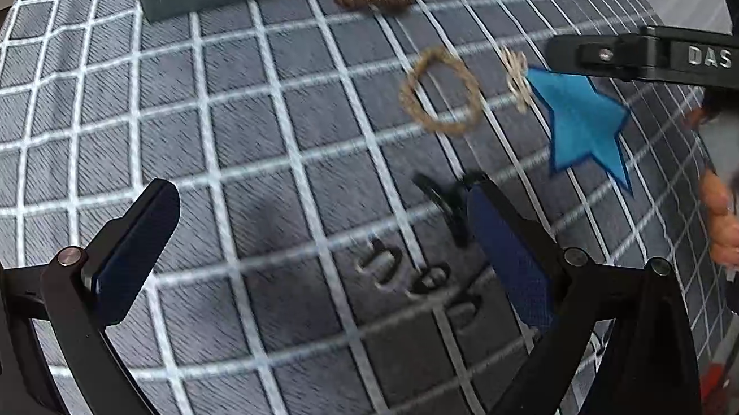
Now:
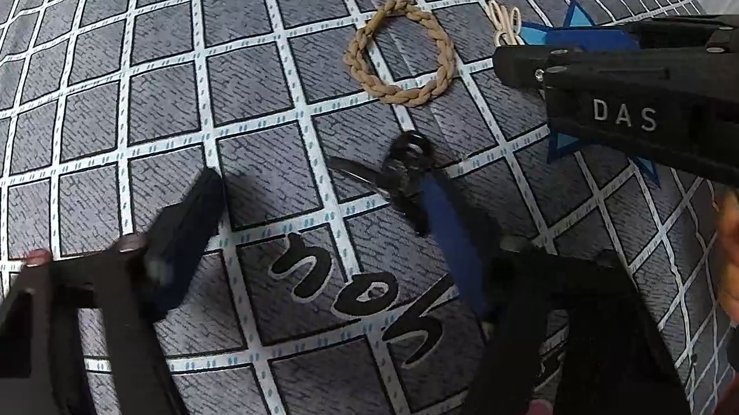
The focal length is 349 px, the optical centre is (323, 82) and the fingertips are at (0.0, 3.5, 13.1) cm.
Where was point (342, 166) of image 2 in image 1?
[407, 184]
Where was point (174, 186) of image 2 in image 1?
[269, 204]
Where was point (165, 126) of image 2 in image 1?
[253, 151]
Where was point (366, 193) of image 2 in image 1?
[423, 203]
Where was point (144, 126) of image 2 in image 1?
[232, 152]
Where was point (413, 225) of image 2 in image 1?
[459, 225]
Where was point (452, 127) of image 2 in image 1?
[480, 151]
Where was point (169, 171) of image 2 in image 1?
[263, 191]
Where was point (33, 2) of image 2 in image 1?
[74, 17]
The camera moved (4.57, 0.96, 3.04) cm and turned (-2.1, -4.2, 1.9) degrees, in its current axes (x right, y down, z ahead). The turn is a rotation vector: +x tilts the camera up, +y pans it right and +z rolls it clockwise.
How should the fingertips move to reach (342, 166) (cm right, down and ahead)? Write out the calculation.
Match in image 1: (407, 184)
Lens distortion: small
With the camera's turn undone = (407, 184) rotated by (2.1, 4.2, -1.9) degrees = (437, 169)
Shift in x = 437 − 342 = 95 px
Pixels from centre = 437 − 323 = 114 px
Depth = (focal length × move right − pixels from centre × move ahead) / shift = (349 × 4.57 − 114 × 3.04) / 95 = (1594.93 − 346.56) / 95 = 1248.37 / 95 = 13.1 cm
Right of the camera = (x − centre x) × depth / focal length = (342 − 323) × 13.1 / 349 = 0.7 cm
Down from the camera = (y − centre y) × depth / focal length = (166 − 82) × 13.1 / 349 = 3.2 cm
From the fingertips = (right, down, depth) − fingertips = (0.7, 3.2, 13.1) − (0.0, 3.5, 13.1) = (0.7, -0.3, 0.0) cm
Is that point where the fingertips would close? yes
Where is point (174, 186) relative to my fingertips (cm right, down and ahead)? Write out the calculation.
Match in image 1: (269, 204)
Lens distortion: too large to triangulate
Depth by eye ≈ 12.1 cm
Right of the camera ≈ -5.7 cm
Down from the camera ≈ 4.0 cm
From the fingertips = (right, down, depth) − fingertips = (-5.7, 4.0, 12.1) − (0.0, 3.5, 13.1) = (-5.7, 0.5, -1.0) cm
Is that point where the fingertips would close? no
